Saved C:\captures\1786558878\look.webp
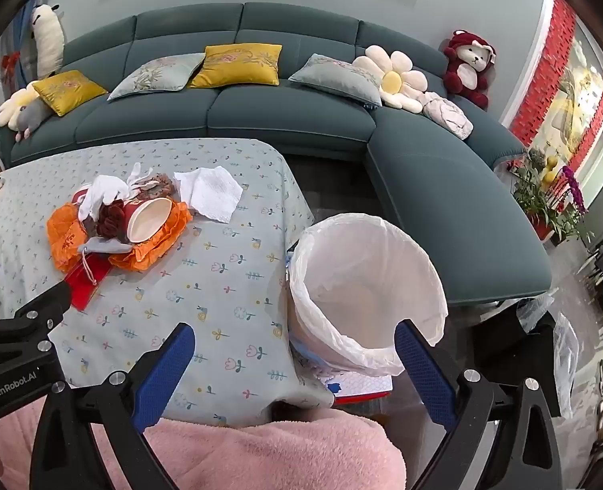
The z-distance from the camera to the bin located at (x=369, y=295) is 52.3 cm.
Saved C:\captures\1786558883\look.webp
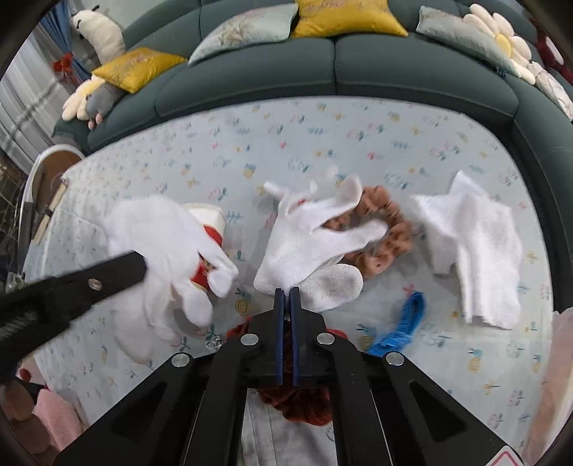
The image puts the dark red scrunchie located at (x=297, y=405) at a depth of 10.0 cm.
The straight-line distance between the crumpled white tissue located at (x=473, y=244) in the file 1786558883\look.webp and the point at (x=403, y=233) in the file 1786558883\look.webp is 5.7 cm.
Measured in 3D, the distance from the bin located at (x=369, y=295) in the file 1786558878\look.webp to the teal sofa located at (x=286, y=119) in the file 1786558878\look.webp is 75.1 cm.
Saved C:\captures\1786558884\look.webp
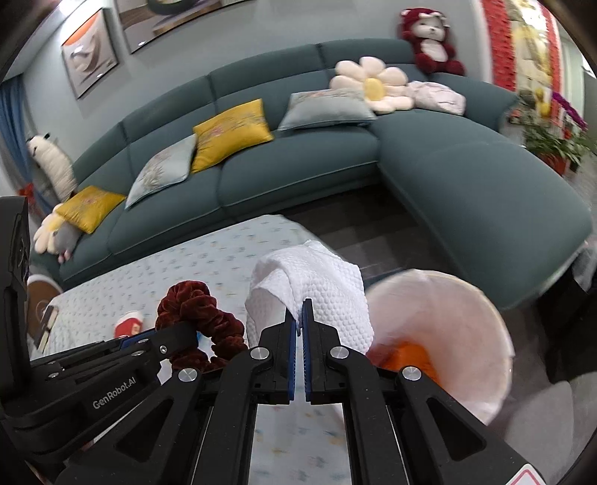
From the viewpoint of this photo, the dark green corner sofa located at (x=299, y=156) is 87.7 cm away.
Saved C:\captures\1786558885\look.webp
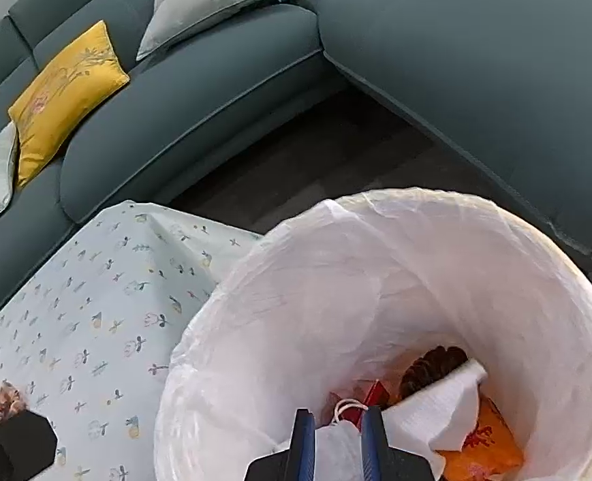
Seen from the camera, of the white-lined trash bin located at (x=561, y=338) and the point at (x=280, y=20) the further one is the point at (x=280, y=20).
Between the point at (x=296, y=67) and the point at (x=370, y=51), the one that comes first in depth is the point at (x=370, y=51).
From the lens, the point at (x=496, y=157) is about 45.2 cm away.
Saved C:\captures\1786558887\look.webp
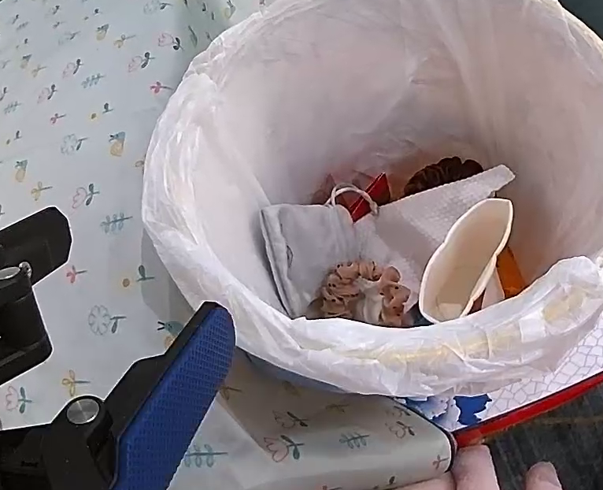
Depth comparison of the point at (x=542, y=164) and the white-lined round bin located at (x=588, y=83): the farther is the point at (x=542, y=164).
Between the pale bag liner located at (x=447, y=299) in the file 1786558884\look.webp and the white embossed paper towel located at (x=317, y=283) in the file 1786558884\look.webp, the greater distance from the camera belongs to the pale bag liner.
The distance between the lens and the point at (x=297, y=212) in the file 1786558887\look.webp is 34.5 cm.
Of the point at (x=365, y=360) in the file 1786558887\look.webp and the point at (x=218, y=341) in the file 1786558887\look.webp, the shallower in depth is the point at (x=218, y=341) in the file 1786558887\look.webp.
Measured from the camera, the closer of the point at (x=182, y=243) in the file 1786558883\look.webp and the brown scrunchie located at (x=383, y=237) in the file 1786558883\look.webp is the point at (x=182, y=243) in the file 1786558883\look.webp.
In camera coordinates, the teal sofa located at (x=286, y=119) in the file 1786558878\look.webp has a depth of 90.7 cm.
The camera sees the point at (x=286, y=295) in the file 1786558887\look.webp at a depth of 32.2 cm.
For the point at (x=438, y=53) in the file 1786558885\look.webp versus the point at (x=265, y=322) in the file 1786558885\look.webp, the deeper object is the point at (x=438, y=53) in the file 1786558885\look.webp.
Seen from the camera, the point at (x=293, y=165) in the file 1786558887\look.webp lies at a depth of 37.1 cm.
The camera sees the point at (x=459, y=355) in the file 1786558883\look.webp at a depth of 11.3 cm.
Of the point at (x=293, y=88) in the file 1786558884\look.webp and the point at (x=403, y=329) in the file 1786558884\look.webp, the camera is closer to the point at (x=403, y=329) in the file 1786558884\look.webp.
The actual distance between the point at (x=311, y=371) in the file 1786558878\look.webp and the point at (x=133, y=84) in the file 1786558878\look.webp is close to 133.4 cm.
